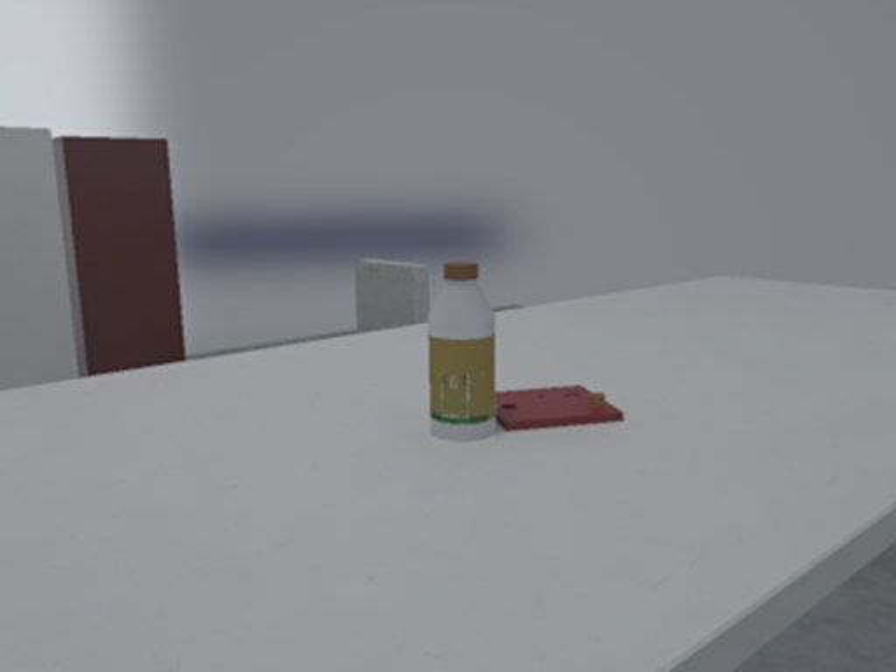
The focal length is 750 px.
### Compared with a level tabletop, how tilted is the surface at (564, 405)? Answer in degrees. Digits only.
0

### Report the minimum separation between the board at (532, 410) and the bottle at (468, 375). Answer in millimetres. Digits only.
7

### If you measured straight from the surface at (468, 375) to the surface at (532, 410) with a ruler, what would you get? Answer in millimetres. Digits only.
96

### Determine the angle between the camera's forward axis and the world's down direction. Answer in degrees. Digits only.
79

